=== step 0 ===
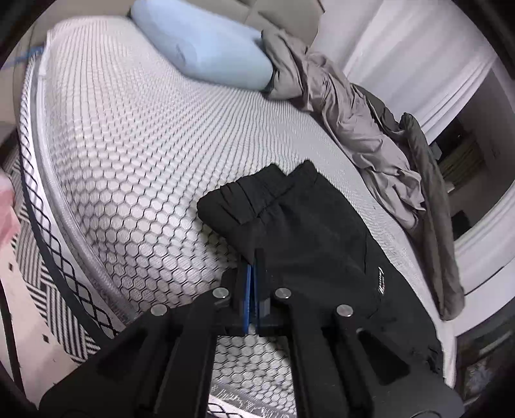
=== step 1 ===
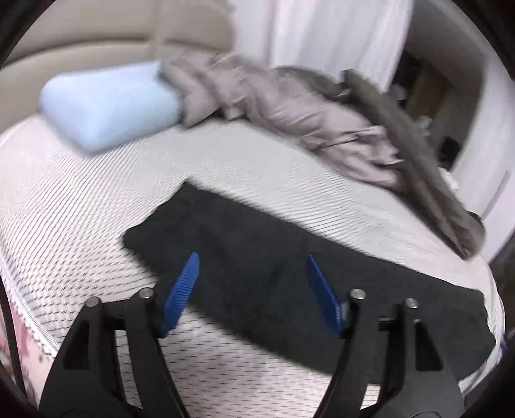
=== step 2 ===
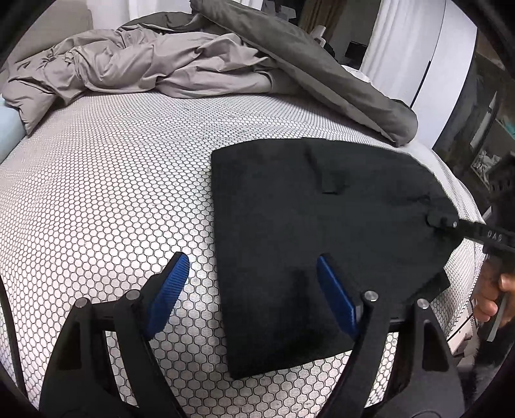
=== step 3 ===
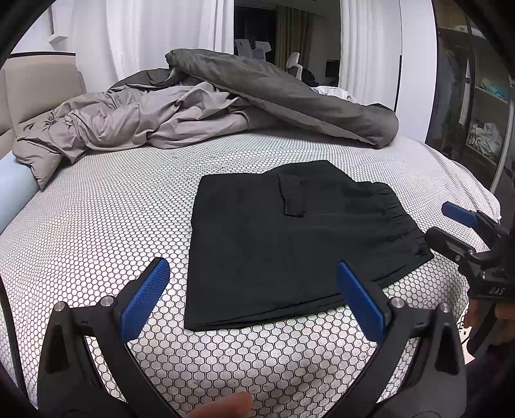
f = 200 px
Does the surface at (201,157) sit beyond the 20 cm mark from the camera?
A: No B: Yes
B
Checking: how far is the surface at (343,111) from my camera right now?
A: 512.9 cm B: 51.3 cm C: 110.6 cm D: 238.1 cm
B
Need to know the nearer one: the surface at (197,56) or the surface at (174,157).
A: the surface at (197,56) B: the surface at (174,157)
B
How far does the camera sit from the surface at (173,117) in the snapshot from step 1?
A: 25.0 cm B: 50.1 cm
B
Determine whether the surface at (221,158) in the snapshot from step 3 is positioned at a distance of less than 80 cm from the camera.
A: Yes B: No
A
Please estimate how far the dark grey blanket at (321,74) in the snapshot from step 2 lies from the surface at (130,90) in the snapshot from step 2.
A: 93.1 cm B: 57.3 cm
B
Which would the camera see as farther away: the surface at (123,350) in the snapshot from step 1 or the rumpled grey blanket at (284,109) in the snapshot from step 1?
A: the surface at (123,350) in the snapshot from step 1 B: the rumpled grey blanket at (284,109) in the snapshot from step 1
B
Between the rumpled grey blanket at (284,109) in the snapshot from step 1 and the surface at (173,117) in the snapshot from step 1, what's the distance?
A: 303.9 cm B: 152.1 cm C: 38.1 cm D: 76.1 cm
C
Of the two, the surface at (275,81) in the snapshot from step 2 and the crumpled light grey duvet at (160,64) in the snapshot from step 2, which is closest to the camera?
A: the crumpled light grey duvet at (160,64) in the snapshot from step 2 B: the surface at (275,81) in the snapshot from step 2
A
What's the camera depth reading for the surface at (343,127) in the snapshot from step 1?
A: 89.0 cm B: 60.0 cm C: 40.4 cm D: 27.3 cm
B
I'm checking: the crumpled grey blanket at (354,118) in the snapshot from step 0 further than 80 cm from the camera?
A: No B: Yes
A
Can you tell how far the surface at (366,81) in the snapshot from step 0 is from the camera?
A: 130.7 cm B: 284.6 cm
A
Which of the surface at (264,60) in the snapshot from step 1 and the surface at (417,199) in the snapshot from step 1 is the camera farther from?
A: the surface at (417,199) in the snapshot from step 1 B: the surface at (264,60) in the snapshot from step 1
B
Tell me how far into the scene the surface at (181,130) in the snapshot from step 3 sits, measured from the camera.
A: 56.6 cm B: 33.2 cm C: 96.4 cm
A
